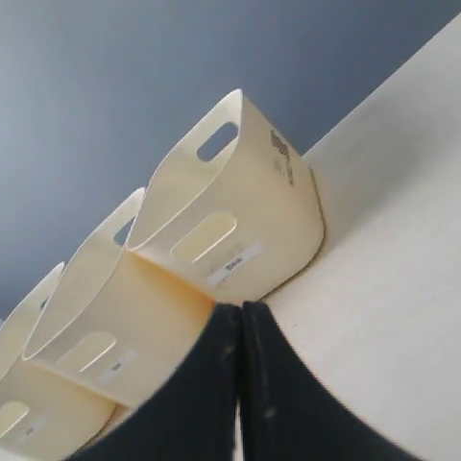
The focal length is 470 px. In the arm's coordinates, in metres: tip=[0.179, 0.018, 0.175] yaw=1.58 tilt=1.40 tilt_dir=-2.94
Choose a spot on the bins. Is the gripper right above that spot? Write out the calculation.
Bins: at (227, 206)
Going straight down, the gripper lands: below the picture
Error right in the picture: about -0.122 m
Error up in the picture: about 0.284 m
Picture right, in the arm's axes = (cos(yaw), sin(yaw)) = (cos(1.58), sin(1.58)) = (-0.009, 1.000)
Picture up, in the arm's axes = (-sin(yaw), cos(yaw)) = (-1.000, -0.009)
Move = error right * picture right + error up * picture up = -0.122 * (-0.009, 1.000) + 0.284 * (-1.000, -0.009) = (-0.283, -0.125) m
Goal = tip + move = (0.179, 0.018) + (-0.283, -0.125) = (-0.104, -0.107) m
Distance to move = sqrt((-0.283)^2 + (-0.125)^2) = 0.309 m
Lined up (within 0.02 m)? 0.309 >= 0.02, so no
